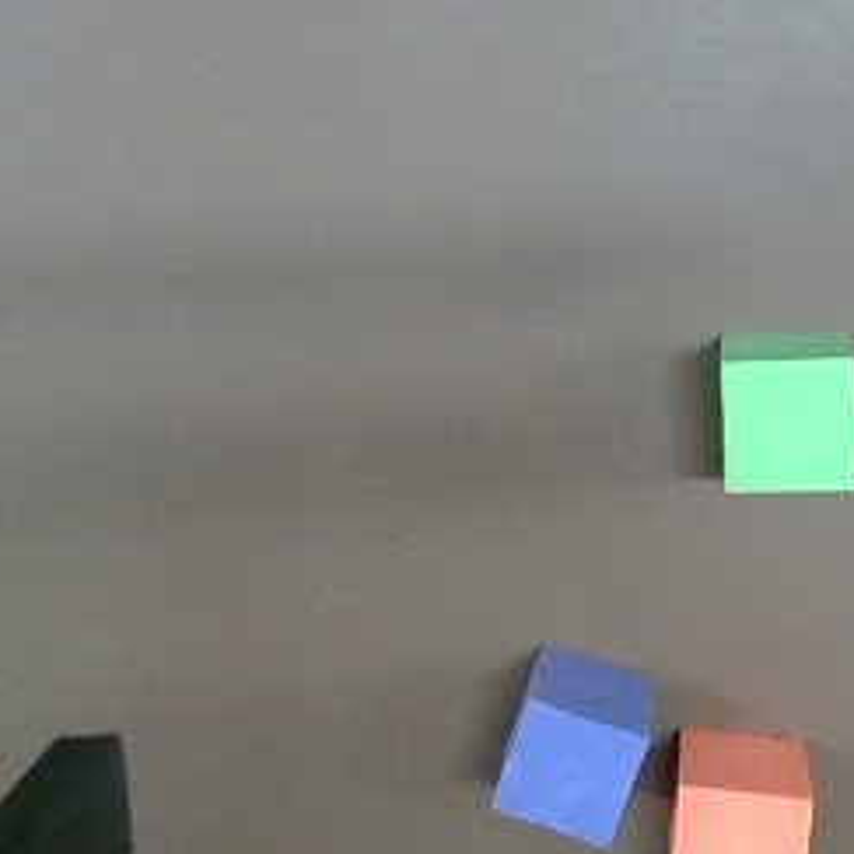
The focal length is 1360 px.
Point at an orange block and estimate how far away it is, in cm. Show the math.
Position in the image: (740, 782)
Edge pixels: (673, 816), (809, 828)
Size in the image = √((809 - 673)² + (828 - 816)²) = 137 px
Physical size ≈ 6.3 cm
Distance = focal length × physical size / size in the image = 1360 × 6.3 / 137 = 62.5 cm
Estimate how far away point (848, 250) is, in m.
0.637
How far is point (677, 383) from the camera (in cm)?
64.8
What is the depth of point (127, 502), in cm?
66.7
